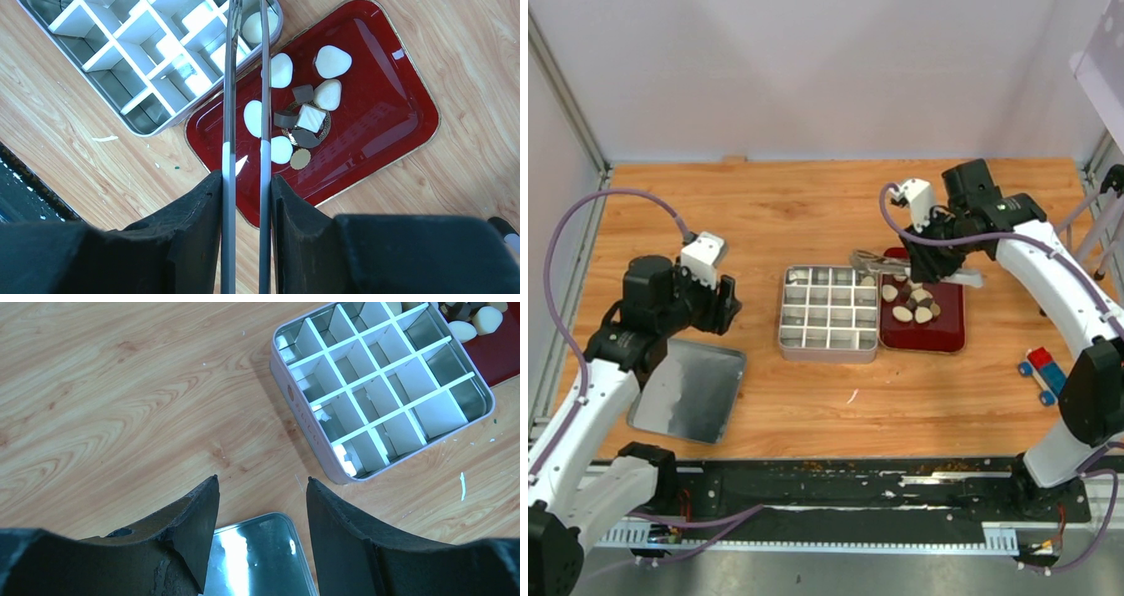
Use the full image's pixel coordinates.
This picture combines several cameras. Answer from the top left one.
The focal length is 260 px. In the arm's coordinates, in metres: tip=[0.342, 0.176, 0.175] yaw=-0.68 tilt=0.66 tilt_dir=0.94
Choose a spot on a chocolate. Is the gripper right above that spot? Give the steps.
Chocolate: at (327, 93)
Spot straight below the gripper: (258, 134)
Error right in the image ≈ 0.071 m
Error up in the image ≈ 0.042 m
Image right, in the arm's axes = (cos(yaw), sin(yaw)) = (cos(-0.68), sin(-0.68)) = (0.778, -0.629)
Image up, in the arm's axes = (-sin(yaw), cos(yaw)) = (0.629, 0.778)
Move = error right × image right + error up × image up = 0.071 × (0.778, -0.629) + 0.042 × (0.629, 0.778) = (0.082, -0.012) m
Target = tip + move = (0.342, 0.176) + (0.082, -0.012) = (0.424, 0.164) m
Distance to move = √(0.082² + (-0.012)²) = 0.083 m
Lined up (within 0.02 m)? 0.083 ≥ 0.02, so no
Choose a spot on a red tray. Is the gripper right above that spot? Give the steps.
Red tray: at (381, 122)
Spot straight below the gripper: (258, 134)
Error right in the image ≈ 0.135 m
Error up in the image ≈ 0.010 m
Image right, in the arm's axes = (cos(yaw), sin(yaw)) = (cos(-0.68), sin(-0.68)) = (0.778, -0.629)
Image up, in the arm's axes = (-sin(yaw), cos(yaw)) = (0.629, 0.778)
Move = error right × image right + error up × image up = 0.135 × (0.778, -0.629) + 0.010 × (0.629, 0.778) = (0.111, -0.077) m
Target = tip + move = (0.342, 0.176) + (0.111, -0.077) = (0.453, 0.099) m
Distance to move = √(0.111² + (-0.077)²) = 0.135 m
Lined up (within 0.02 m)? 0.135 ≥ 0.02, so no
